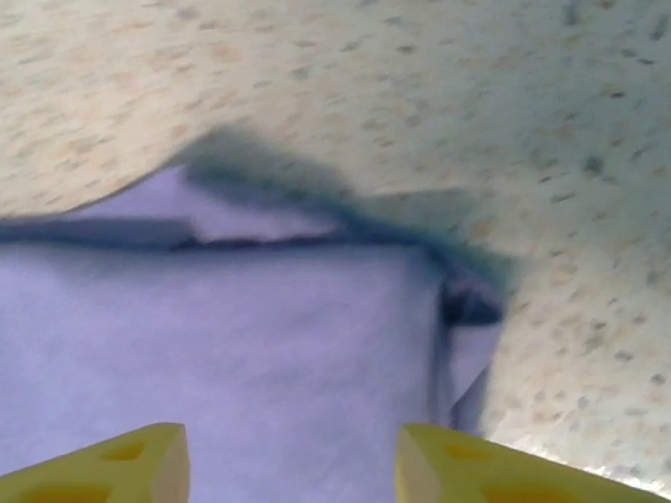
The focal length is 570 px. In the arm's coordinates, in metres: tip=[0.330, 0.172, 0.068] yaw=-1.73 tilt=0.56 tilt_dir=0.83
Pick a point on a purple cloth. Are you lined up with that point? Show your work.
Purple cloth: at (285, 327)
Spot straight below the gripper: (396, 344)
Gap right in the picture ≈ -0.031 m
Gap up in the picture ≈ 0.000 m
Picture right, in the arm's axes = (cos(yaw), sin(yaw)) = (cos(-1.73), sin(-1.73)) = (-0.159, -0.987)
Picture up, in the arm's axes = (-sin(yaw), cos(yaw)) = (0.987, -0.159)
Move = gap right * picture right + gap up * picture up = -0.031 * (-0.159, -0.987) + 0.000 * (0.987, -0.159) = (0.005, 0.031) m
New position = tip + move = (0.330, 0.172) + (0.005, 0.031) = (0.335, 0.203) m
Distance to move = sqrt(0.005^2 + 0.031^2) = 0.031 m
Lined up (within 0.02 m)? 0.031 >= 0.02, so no
